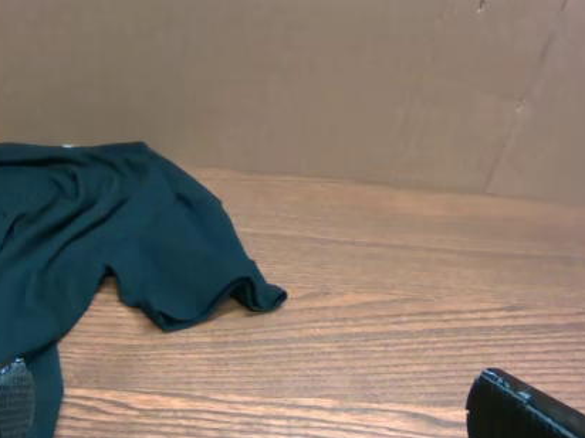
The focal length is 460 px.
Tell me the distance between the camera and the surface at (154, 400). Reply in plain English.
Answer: It's about 0.280 m away.
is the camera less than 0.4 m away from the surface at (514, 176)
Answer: no
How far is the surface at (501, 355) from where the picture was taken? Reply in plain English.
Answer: It's 0.378 m away.
